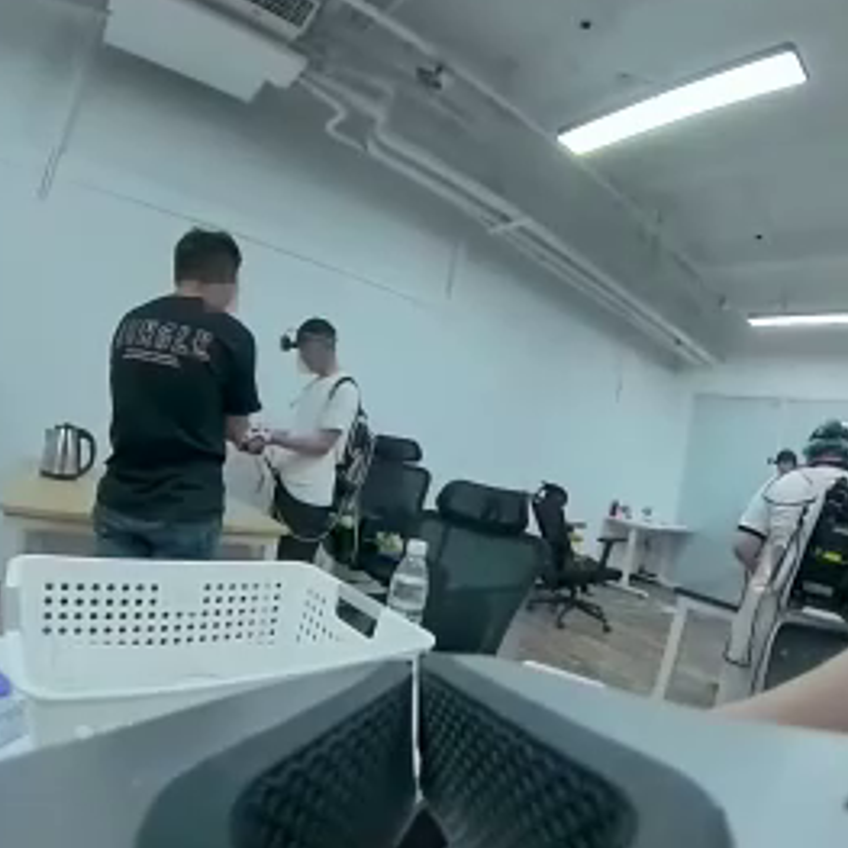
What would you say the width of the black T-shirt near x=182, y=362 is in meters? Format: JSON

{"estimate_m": 0.390}

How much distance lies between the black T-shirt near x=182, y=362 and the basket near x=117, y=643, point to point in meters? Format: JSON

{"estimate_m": 0.938}

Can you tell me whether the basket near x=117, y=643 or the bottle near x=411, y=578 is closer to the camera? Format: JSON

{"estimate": "basket"}

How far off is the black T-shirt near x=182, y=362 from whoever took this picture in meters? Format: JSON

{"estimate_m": 1.253}

